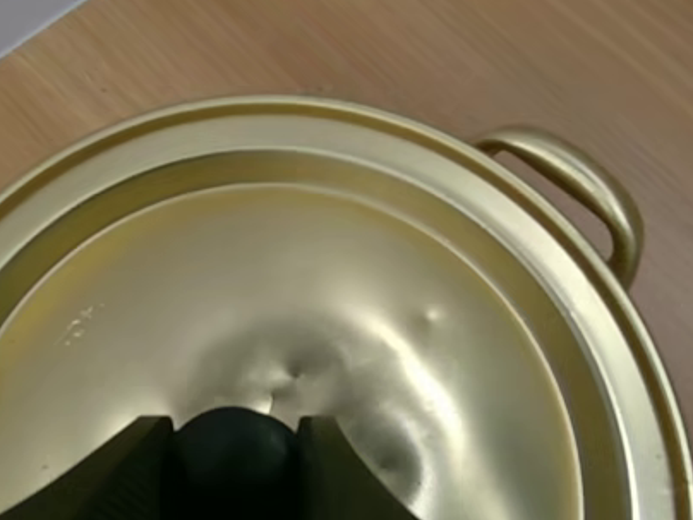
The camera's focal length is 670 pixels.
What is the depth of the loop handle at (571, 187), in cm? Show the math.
Actual size ~ 4.0 cm
Edges: (509, 129), (641, 252)
Size in pixels = sqrt((641 - 509)**2 + (252 - 129)**2) = 180 px
Distance from the camera = focal length * actual size / size in pixels = 670 * 4.0 / 180 = 14.9 cm
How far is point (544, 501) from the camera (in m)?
0.138
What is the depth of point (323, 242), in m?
0.148
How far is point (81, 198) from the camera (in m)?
0.146
